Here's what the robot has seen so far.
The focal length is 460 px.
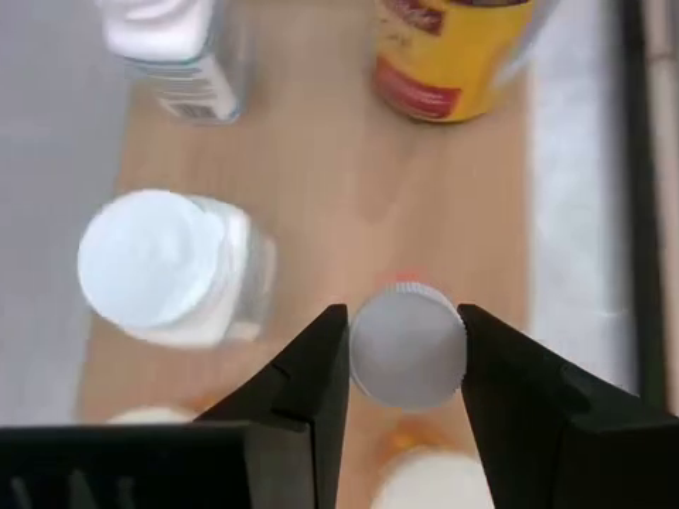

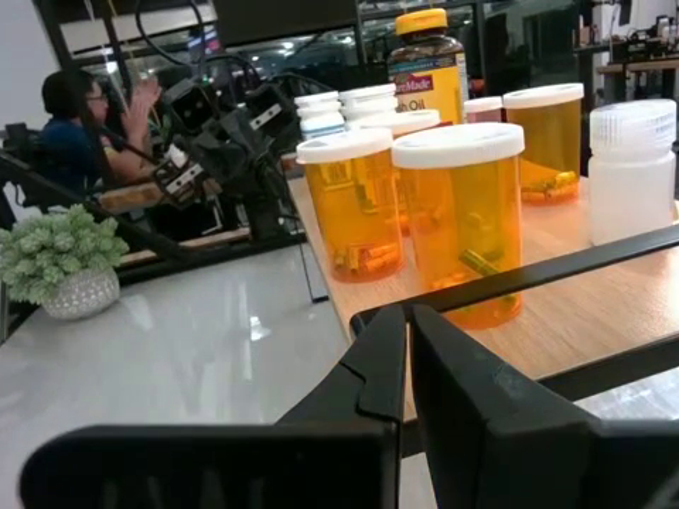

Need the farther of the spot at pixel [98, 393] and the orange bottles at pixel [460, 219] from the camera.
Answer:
The spot at pixel [98, 393]
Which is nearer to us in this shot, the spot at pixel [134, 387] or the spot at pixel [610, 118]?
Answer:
The spot at pixel [610, 118]
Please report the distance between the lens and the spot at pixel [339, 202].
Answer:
~212 mm
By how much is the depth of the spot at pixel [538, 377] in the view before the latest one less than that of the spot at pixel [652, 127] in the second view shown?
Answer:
105 mm
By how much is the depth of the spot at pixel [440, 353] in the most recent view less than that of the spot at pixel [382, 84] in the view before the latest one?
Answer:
128 mm
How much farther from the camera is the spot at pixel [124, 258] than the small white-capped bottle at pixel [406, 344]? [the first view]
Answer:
~35 mm
